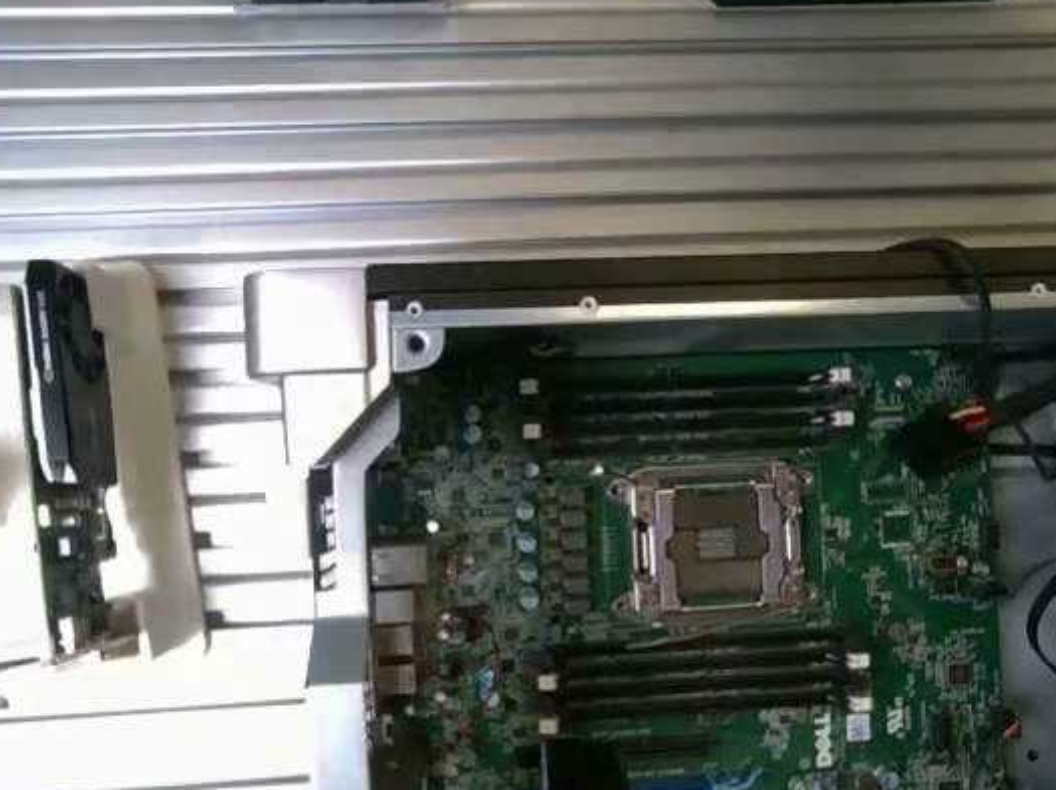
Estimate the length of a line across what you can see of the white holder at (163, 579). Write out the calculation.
Real size ≈ 18.7 cm
Opposite edges: (108, 263), (161, 652)
Apparent size = √((161 − 108)² + (652 − 263)²) = 393 px
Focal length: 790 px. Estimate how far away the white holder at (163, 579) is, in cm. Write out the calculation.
Distance from the camera = focal length × real size / apparent size = 790 × 18.7 / 393 = 37.6 cm
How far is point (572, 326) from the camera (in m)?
0.236
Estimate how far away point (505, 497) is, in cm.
38.0
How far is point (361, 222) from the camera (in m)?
0.395
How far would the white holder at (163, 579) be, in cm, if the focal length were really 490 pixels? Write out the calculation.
Distance from the camera = focal length × real size / apparent size = 490 × 18.7 / 393 = 23.3 cm
